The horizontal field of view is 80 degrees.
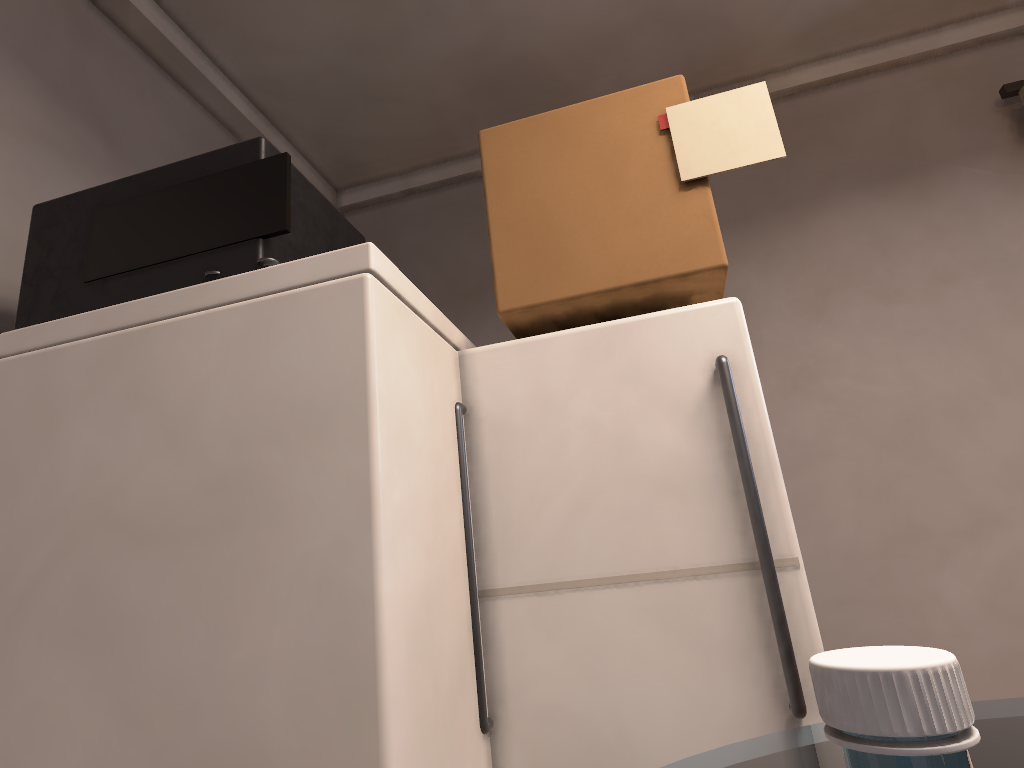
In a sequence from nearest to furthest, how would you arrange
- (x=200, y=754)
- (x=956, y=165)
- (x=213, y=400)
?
(x=200, y=754) → (x=213, y=400) → (x=956, y=165)

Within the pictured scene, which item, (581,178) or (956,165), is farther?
(956,165)

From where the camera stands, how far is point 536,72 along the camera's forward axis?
264.1 centimetres

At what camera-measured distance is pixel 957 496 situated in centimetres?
220.5

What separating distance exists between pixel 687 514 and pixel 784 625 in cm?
24.7

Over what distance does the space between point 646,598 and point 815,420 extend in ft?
5.17

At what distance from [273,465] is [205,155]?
75.3cm

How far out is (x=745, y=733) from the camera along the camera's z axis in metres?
1.06

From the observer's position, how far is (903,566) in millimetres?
2192

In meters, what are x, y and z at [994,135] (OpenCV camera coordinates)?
(1.991, -1.025, 2.505)

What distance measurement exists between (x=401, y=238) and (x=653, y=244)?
2062mm

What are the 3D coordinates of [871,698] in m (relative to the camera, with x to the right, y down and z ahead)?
(0.080, 0.070, 0.135)

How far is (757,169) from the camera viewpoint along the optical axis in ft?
8.98

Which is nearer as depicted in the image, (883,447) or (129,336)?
(129,336)

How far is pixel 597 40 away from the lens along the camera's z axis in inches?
98.96

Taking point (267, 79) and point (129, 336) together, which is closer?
point (129, 336)

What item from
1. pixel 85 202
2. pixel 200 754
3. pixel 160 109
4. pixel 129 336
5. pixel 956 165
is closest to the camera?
pixel 200 754

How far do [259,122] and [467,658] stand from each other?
249.1cm

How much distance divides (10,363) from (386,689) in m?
0.99

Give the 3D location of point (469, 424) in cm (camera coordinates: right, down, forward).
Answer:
(-9.5, 9.0, 135.2)

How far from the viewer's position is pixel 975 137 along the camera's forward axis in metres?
2.52

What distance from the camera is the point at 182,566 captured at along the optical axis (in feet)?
3.14

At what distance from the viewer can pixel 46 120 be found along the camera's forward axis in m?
1.79
